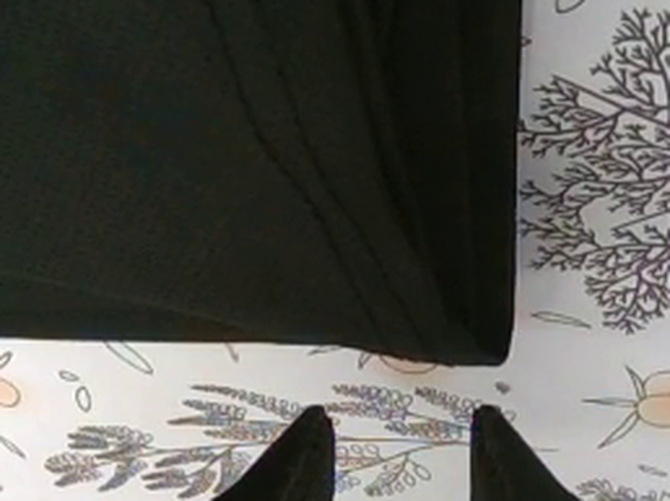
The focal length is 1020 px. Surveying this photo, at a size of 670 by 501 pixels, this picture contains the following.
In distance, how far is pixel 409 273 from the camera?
0.464 feet

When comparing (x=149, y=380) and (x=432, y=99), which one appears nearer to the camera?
(x=432, y=99)

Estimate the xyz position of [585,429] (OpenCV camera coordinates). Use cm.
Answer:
(4.7, 3.4, 18.9)

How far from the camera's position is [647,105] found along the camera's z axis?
5.59 inches

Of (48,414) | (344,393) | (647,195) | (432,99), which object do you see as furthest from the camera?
(48,414)

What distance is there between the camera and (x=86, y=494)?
0.770 feet

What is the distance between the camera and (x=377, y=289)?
14.4 centimetres

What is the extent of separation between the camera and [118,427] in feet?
0.708

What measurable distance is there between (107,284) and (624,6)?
0.084 metres

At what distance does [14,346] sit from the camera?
0.670 feet

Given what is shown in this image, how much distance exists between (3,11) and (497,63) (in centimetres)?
6.3

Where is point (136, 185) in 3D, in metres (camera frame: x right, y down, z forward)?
(-0.026, -0.009, 0.140)

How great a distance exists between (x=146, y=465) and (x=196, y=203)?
0.331 ft

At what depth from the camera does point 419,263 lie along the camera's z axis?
14.0 cm

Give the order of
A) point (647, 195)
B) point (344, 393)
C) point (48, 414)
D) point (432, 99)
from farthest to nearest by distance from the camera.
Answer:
point (48, 414) > point (344, 393) > point (647, 195) > point (432, 99)

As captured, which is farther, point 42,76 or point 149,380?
point 149,380

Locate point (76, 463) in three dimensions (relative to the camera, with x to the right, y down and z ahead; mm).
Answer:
(-57, 47, 227)

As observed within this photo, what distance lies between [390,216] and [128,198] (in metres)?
0.036

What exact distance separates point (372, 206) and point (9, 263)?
57 mm

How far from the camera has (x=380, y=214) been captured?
0.136 meters

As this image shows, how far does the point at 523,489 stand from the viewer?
0.108 metres

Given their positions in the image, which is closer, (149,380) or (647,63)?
(647,63)
